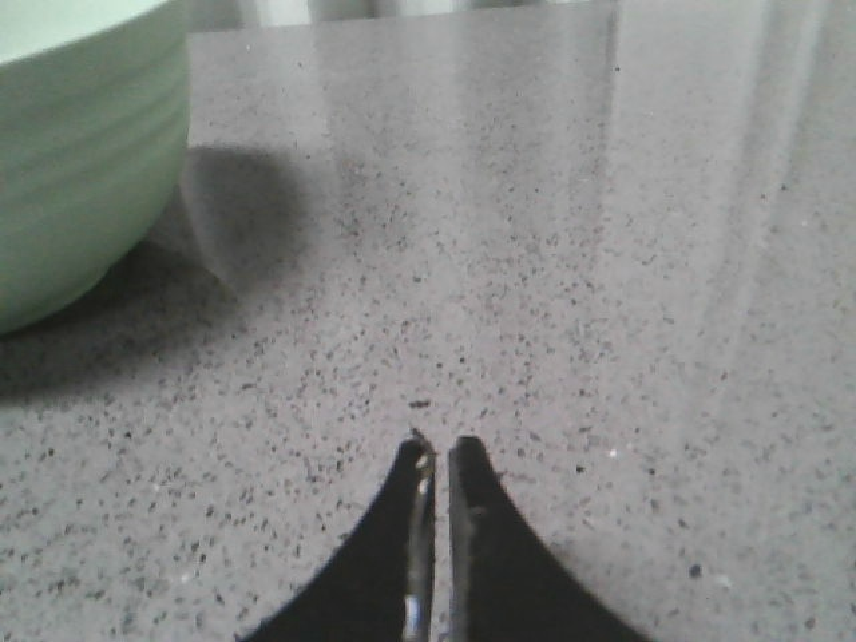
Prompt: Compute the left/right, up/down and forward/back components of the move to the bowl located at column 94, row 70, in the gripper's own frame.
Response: left: 9.1 cm; up: 6.8 cm; forward: 9.2 cm

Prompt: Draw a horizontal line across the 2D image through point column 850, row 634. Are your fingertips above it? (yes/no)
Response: yes

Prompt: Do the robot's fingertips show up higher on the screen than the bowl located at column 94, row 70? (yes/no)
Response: no

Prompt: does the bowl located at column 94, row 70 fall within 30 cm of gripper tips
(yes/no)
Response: yes

